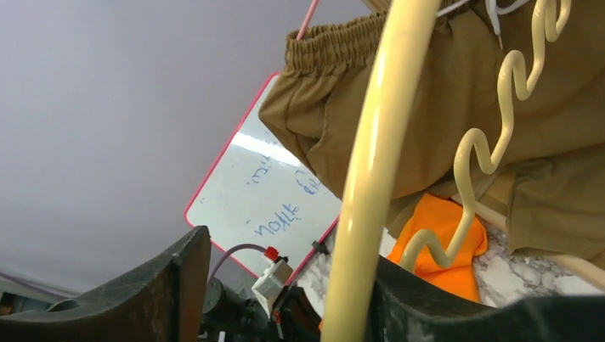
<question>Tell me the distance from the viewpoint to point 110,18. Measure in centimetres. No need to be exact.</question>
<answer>The depth is 66 centimeters.</answer>
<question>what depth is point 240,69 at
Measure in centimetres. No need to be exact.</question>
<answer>Close to 77 centimeters.</answer>
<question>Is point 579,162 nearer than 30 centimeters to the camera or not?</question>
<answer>No</answer>
